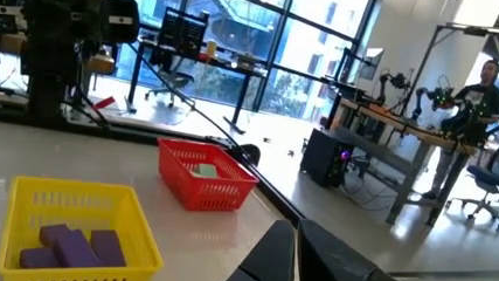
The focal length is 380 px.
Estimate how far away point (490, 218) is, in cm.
445.7
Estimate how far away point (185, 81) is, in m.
4.561
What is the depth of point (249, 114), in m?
4.903
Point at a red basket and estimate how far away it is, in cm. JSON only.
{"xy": [202, 193], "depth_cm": 52.3}
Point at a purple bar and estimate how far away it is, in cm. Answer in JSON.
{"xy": [36, 258], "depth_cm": 31.6}
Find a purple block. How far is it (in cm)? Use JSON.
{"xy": [73, 249], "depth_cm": 32.7}
